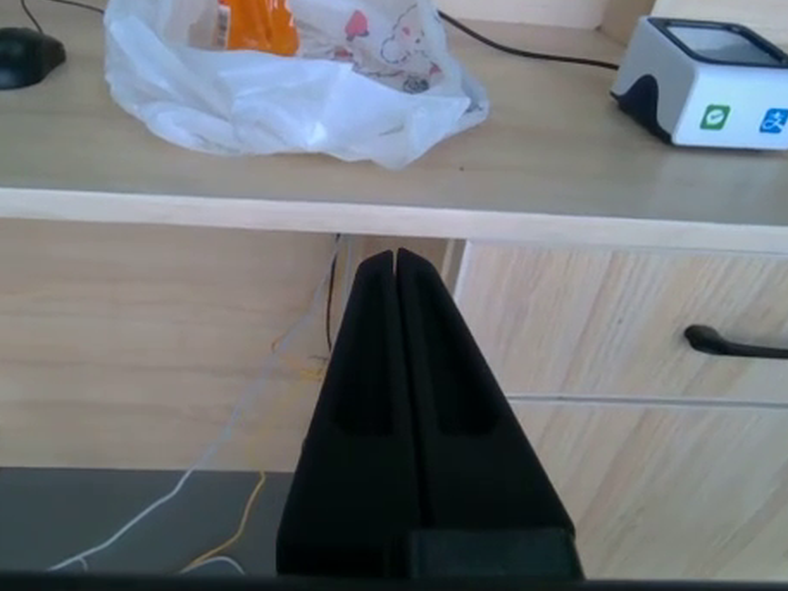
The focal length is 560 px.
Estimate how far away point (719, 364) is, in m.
0.39
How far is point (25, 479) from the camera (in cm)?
115.4
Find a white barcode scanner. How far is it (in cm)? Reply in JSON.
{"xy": [709, 88], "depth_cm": 38.2}
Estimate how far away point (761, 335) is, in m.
0.37
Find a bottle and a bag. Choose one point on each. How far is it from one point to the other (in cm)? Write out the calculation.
Bottle: at (257, 28), depth ~ 42.0 cm
Bag: at (373, 97), depth ~ 26.2 cm
Gap across the image ~ 13.6 cm
Depth gap = 42.0 - 26.2 = 15.8 cm
Straight-line distance = sqrt(gap across the image**2 + depth gap**2) = sqrt(13.6**2 + 15.8**2) = 20.8 cm
